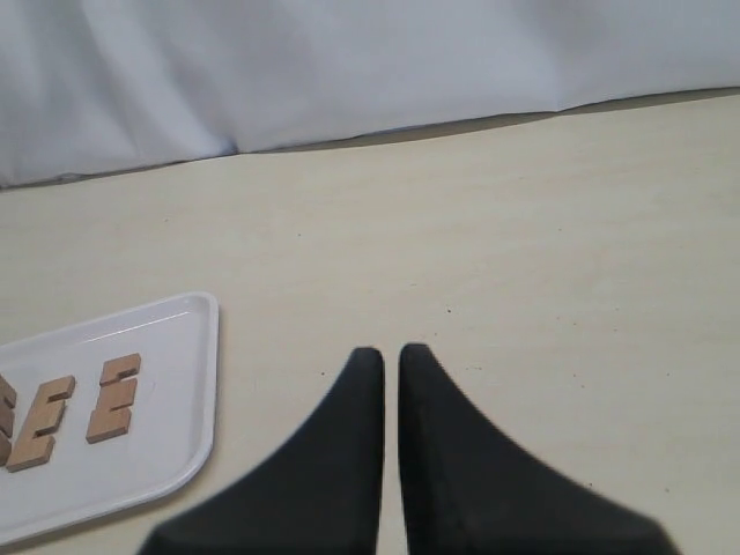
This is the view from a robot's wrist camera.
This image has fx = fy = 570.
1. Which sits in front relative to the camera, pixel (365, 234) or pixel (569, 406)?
pixel (569, 406)
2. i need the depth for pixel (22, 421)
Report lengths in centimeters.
40.9 centimeters
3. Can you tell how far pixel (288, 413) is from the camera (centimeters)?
36.6 centimeters
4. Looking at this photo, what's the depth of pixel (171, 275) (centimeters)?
53.8 centimeters
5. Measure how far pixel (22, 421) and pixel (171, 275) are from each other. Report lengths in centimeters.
17.3 centimeters
